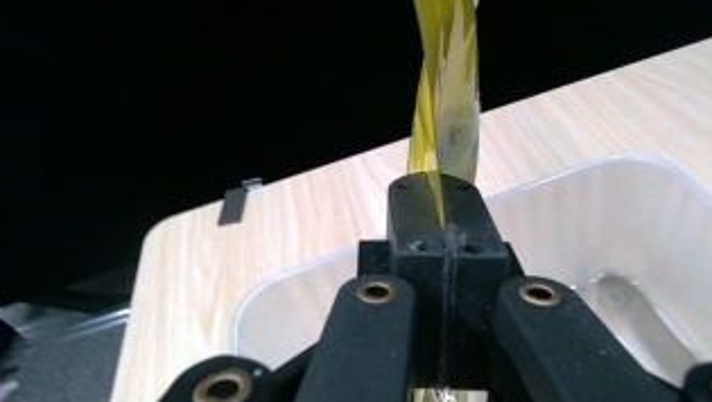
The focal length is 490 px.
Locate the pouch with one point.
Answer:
(441, 75)

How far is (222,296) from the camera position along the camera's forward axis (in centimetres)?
38.6

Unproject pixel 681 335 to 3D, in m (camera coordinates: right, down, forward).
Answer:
(0.181, 0.075, 0.267)

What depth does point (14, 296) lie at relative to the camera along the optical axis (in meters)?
1.14

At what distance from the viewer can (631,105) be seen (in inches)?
16.31

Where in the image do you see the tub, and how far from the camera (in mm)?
(624, 245), 287 mm

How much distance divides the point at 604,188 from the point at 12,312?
151.9 cm

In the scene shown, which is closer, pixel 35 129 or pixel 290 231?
pixel 290 231

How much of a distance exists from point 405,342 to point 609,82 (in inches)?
18.25

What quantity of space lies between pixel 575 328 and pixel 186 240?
1.385ft

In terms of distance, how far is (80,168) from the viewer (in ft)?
3.11

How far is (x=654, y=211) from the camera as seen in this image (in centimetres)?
25.7

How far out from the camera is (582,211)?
27.2 centimetres

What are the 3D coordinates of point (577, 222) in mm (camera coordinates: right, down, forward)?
(127, 12, 276)

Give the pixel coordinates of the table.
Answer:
(240, 233)

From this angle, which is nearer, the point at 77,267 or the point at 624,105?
the point at 624,105

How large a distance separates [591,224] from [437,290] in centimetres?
23.4

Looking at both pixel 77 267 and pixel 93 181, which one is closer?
pixel 93 181

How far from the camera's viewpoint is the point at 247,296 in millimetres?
258

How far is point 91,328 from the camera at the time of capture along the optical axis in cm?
128.6
